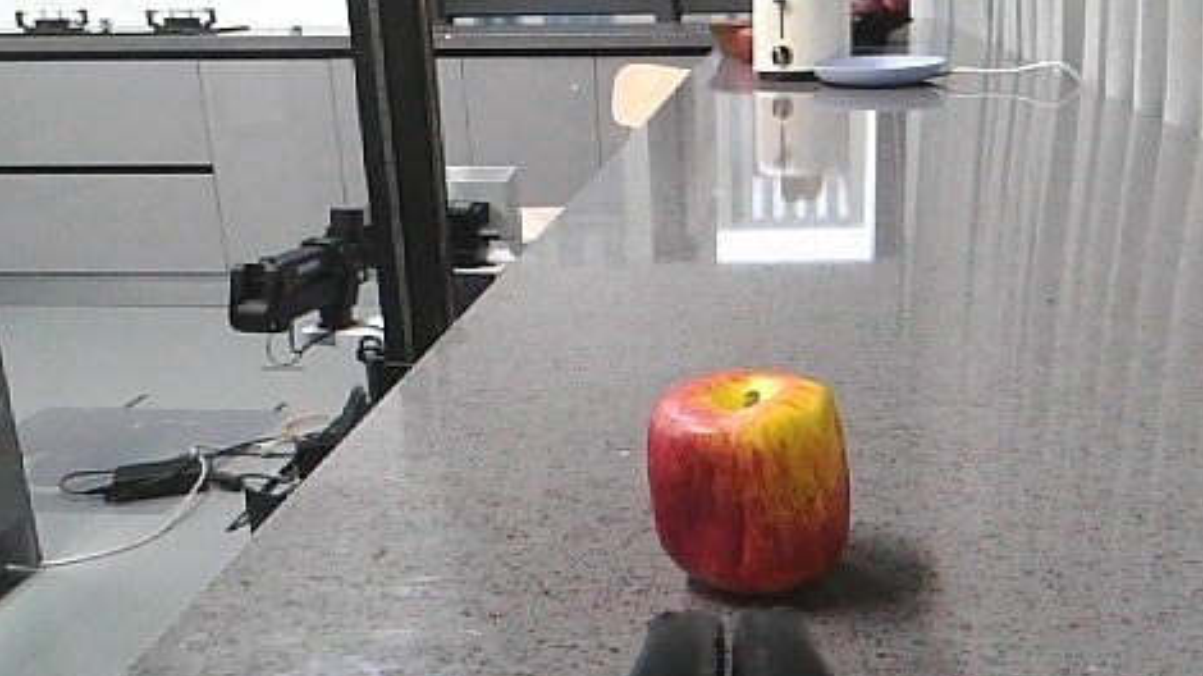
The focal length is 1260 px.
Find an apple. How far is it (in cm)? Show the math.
Position in the image: (751, 480)
Endpoints: (748, 372), (748, 595)
Span in the image = 595 - 372 = 223 px
Real span ≈ 7.4 cm
Distance from the camera = focal length · real span / span in the image = 1260 · 7.4 / 223 = 41.8 cm
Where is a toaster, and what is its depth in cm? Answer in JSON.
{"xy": [797, 24], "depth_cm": 216.6}
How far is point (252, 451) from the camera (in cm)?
290.4
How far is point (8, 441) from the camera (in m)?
2.27
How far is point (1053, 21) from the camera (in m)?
2.27
